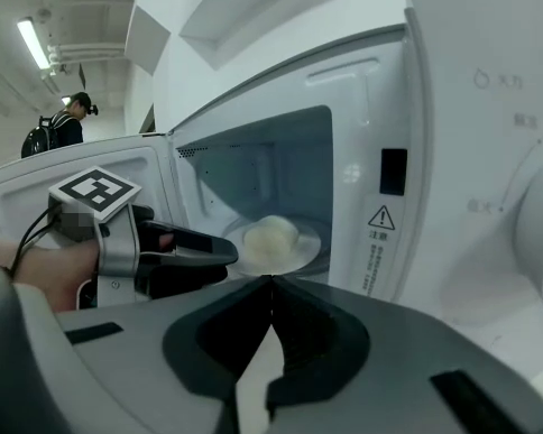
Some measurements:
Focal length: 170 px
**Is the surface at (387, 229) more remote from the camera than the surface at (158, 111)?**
No.

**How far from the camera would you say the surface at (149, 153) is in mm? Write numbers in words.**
Two hundred thirty millimetres.

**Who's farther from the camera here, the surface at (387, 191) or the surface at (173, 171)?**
The surface at (173, 171).

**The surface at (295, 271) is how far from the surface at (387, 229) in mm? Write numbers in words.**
One hundred fifty millimetres.

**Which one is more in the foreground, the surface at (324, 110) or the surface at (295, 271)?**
The surface at (324, 110).

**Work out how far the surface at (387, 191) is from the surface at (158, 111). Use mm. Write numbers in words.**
Nine hundred sixteen millimetres.

